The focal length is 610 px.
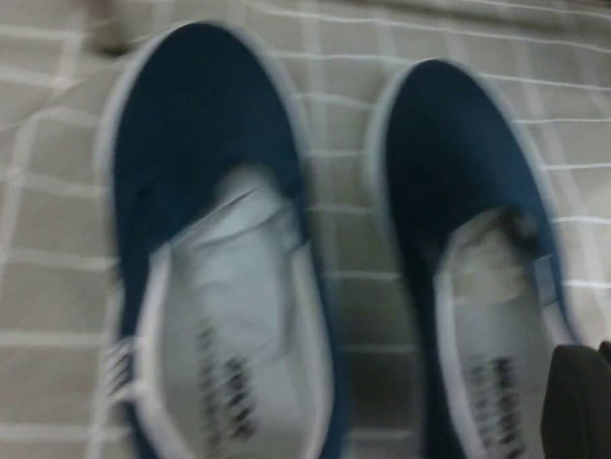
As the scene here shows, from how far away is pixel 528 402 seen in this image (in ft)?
0.804

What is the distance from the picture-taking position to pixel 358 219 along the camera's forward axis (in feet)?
1.035

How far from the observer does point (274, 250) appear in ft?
0.822

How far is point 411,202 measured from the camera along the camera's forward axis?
0.861 ft

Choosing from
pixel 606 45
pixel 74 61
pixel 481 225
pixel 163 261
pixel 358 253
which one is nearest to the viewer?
pixel 163 261

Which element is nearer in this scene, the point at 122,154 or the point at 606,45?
the point at 122,154

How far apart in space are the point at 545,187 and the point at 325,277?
14.7 cm

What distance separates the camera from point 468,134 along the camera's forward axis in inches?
11.05

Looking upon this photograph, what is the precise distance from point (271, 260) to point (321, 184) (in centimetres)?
8.7

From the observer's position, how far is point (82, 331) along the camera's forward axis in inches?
10.39

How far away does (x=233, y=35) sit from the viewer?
316mm

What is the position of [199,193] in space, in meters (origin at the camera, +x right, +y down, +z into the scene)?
(-0.040, -0.014, 0.237)

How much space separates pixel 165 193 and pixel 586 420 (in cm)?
18.7

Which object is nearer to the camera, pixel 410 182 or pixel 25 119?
pixel 410 182

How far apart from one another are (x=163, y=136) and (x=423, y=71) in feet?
0.461

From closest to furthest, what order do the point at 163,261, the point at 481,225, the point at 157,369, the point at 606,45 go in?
the point at 157,369
the point at 163,261
the point at 481,225
the point at 606,45

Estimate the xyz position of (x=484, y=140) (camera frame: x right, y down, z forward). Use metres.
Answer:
(0.084, -0.042, 0.283)

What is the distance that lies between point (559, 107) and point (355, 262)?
0.191m

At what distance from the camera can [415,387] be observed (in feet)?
0.875

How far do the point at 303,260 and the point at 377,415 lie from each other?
0.078 metres

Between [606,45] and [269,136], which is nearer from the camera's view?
[269,136]

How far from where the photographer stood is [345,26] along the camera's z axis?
406 mm

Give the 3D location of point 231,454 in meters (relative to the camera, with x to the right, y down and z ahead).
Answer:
(-0.025, 0.078, 0.214)
